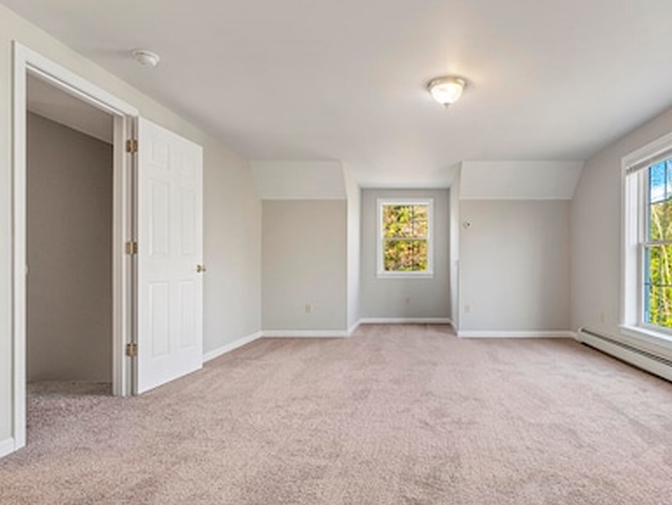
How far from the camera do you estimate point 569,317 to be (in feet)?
18.3

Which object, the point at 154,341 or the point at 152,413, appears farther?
the point at 154,341

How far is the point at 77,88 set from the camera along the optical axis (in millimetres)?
3129

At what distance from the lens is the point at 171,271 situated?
153 inches

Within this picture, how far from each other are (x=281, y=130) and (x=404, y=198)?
3347mm

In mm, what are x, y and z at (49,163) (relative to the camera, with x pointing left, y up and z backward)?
(2230, 693, -4122)

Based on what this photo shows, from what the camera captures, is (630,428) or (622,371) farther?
(622,371)

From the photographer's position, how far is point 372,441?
2.30 m

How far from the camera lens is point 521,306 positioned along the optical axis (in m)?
5.75

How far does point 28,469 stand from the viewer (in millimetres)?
2228

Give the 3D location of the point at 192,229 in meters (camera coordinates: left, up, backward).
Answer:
(1.17, 0.18, -4.17)

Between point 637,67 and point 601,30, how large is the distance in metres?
0.63

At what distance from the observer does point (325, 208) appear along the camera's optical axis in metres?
6.35

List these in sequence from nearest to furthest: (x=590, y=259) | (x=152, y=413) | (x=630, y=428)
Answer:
1. (x=630, y=428)
2. (x=152, y=413)
3. (x=590, y=259)

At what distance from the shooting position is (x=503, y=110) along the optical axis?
3.67 meters

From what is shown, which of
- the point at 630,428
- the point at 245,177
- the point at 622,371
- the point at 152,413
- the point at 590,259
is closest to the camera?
the point at 630,428

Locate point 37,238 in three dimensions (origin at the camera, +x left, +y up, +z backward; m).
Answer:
(2.35, 0.09, -4.14)

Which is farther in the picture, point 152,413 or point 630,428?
point 152,413

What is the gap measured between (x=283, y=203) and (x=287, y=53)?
3.61 m

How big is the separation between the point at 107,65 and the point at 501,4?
2.50m

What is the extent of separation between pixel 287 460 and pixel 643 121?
397cm

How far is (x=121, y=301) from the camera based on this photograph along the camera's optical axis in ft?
11.5

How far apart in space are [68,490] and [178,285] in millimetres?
2108
